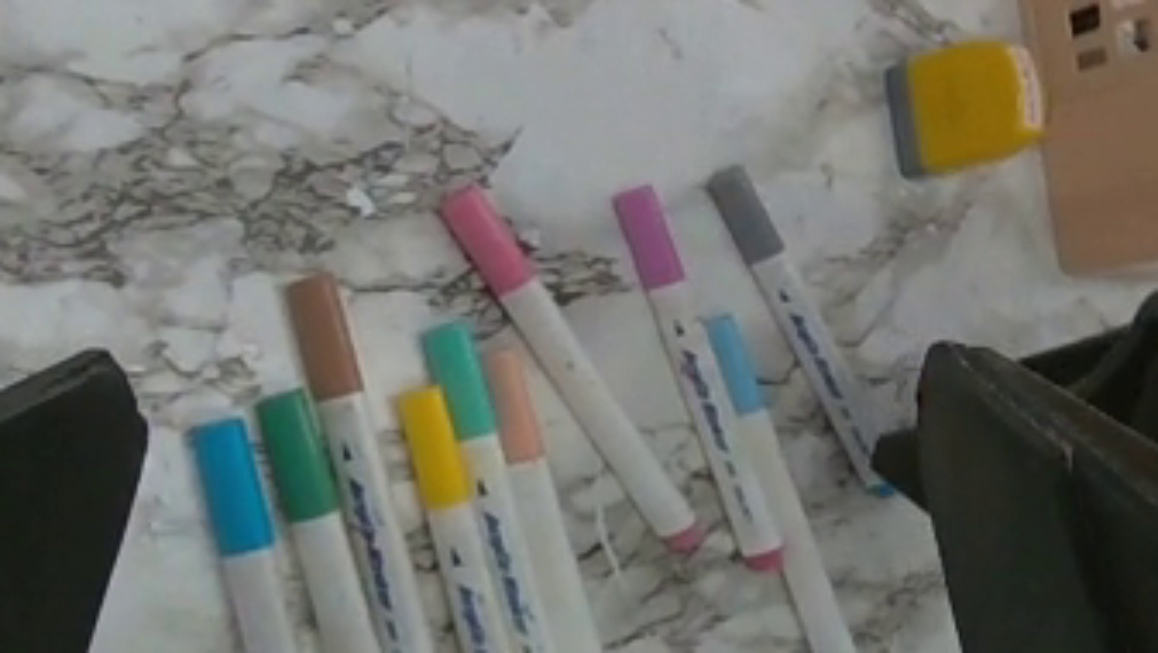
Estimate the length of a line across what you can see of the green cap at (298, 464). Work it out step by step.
Real size ≈ 3.0 cm
Endpoints: (280, 393), (312, 516)
Apparent size = √((312 − 280)² + (516 − 393)²) = 127 px
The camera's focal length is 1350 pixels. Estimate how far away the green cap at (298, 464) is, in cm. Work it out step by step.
Depth = focal length × real size ÷ apparent size = 1350 × 3.0 ÷ 127 = 31.9 cm
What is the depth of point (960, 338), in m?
0.499
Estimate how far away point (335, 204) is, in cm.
34.8
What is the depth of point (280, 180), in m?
0.339
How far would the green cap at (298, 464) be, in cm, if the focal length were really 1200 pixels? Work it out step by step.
Depth = focal length × real size ÷ apparent size = 1200 × 3.0 ÷ 127 = 28.3 cm
